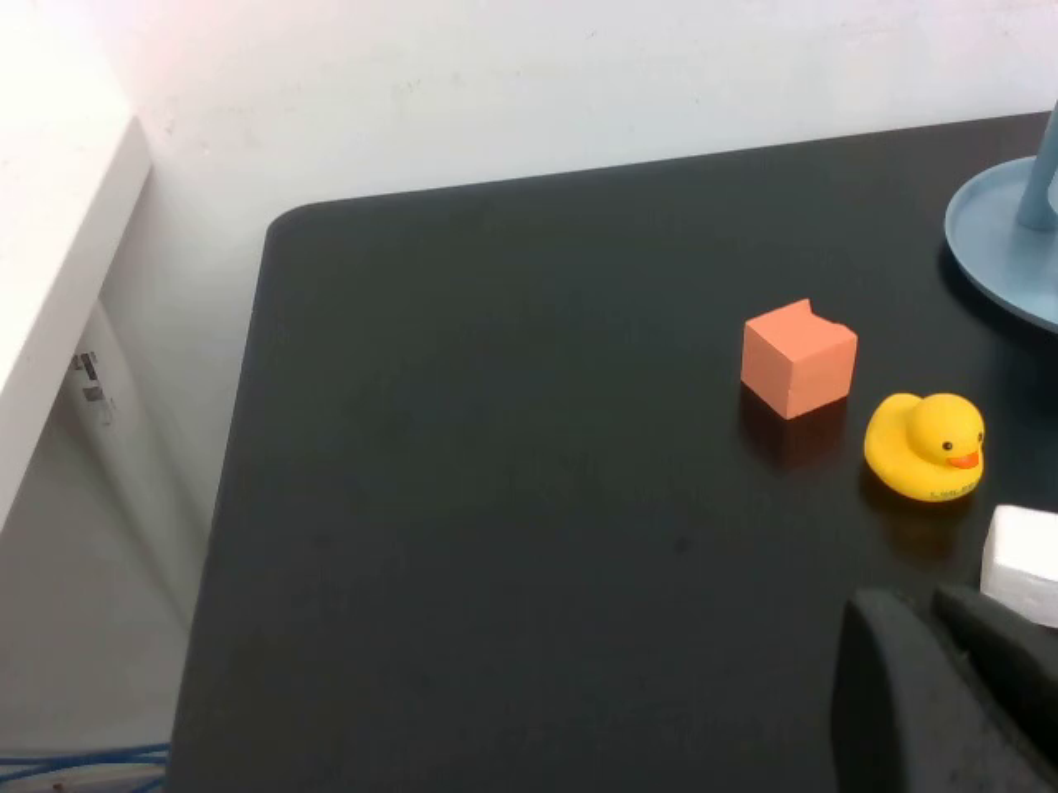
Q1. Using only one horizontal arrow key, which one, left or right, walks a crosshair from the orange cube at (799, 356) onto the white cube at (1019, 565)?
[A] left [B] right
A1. B

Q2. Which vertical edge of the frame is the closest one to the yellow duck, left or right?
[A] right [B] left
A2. A

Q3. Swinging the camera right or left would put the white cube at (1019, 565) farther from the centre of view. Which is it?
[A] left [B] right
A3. A

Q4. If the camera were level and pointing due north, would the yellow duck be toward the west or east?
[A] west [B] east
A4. B

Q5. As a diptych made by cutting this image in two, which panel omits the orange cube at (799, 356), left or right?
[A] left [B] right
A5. A

